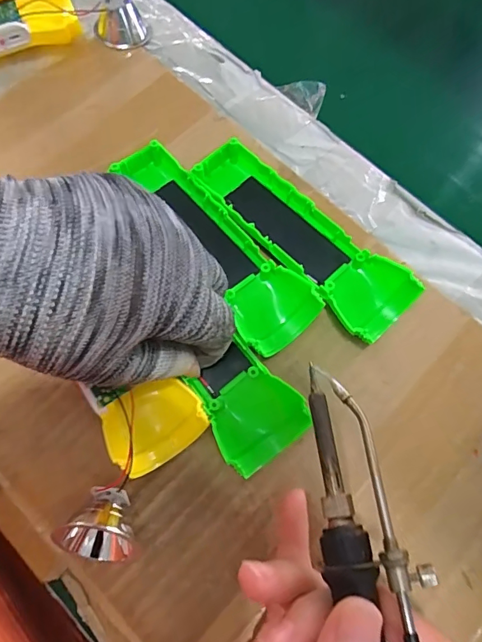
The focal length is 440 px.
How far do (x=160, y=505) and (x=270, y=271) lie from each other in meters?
0.149

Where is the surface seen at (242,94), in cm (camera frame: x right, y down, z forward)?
(0.2, -17.4, 34.0)

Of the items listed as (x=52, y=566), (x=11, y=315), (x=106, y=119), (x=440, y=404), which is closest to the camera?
(x=11, y=315)

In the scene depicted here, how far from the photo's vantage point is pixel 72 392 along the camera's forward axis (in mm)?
262

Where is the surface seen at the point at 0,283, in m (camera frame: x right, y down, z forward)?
(-0.083, -0.013, 0.152)

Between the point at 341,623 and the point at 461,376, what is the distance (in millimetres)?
173

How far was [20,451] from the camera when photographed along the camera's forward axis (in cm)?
25.1

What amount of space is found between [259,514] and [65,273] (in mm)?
168

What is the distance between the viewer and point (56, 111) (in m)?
0.319

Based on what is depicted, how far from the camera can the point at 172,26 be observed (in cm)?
35.9

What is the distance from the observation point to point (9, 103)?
325 millimetres

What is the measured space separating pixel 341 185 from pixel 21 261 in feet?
0.766

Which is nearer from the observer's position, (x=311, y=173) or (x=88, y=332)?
(x=88, y=332)

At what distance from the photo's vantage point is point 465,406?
26.8 cm

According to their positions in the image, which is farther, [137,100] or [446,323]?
[137,100]

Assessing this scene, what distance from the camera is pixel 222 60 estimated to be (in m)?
0.347

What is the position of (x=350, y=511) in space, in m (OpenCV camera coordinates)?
(0.045, 0.078, 0.180)

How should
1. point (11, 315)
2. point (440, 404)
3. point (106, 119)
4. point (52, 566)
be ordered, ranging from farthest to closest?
1. point (106, 119)
2. point (440, 404)
3. point (52, 566)
4. point (11, 315)

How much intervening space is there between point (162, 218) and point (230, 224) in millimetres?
106

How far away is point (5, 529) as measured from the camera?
24.2cm

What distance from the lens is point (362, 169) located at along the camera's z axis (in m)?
0.327

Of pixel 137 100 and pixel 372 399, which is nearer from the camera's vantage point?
pixel 372 399

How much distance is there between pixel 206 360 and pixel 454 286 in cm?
17.9
